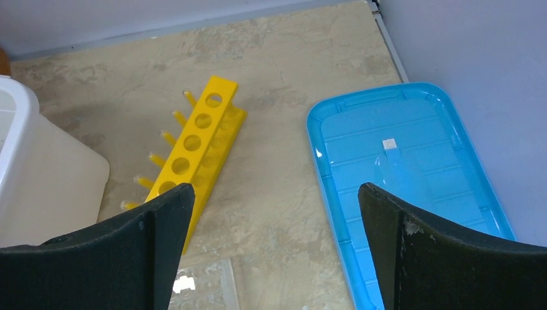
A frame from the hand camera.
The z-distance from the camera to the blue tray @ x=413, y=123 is 44.0 cm.
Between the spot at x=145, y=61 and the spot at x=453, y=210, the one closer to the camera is the spot at x=453, y=210.
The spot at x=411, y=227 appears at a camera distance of 9.1 cm.
